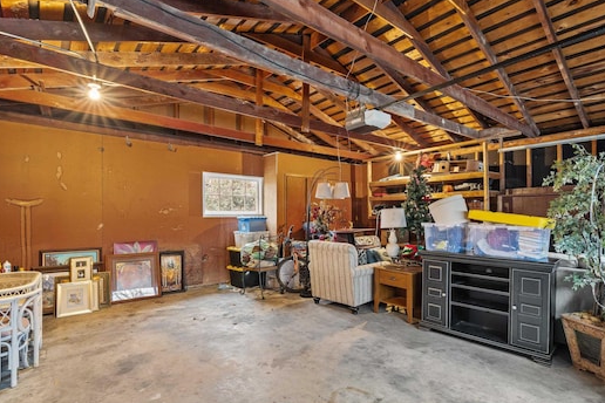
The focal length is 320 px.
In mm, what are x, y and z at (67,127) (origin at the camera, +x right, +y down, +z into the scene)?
(-3726, -1173, 5483)

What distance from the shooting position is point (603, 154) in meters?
2.53

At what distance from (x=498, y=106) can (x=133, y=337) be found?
632 cm

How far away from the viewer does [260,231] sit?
22.6 feet

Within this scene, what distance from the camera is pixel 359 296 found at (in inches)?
174

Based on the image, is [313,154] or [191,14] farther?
[313,154]

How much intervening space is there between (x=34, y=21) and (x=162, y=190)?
354cm

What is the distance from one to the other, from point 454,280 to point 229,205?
192 inches

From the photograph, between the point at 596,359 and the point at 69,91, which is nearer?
the point at 596,359

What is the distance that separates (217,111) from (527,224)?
5907 mm

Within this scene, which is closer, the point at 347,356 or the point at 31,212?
the point at 347,356

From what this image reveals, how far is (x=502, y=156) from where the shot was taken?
5.87 m

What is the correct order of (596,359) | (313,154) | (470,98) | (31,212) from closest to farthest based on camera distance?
(596,359)
(470,98)
(31,212)
(313,154)

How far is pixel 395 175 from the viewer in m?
7.78

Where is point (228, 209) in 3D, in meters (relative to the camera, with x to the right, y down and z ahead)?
(-1.56, 0.18, 6.96)

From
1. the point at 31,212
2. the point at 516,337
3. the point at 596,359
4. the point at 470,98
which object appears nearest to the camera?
the point at 596,359

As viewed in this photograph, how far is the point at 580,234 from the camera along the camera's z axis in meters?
2.61

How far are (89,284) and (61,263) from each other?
0.67m

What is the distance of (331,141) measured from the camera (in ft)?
25.8

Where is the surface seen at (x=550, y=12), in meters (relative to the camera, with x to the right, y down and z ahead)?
(2.71, -2.06, 3.31)

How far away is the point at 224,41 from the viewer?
2.93m

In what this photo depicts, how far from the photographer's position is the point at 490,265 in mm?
3190

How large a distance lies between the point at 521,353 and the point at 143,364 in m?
3.70
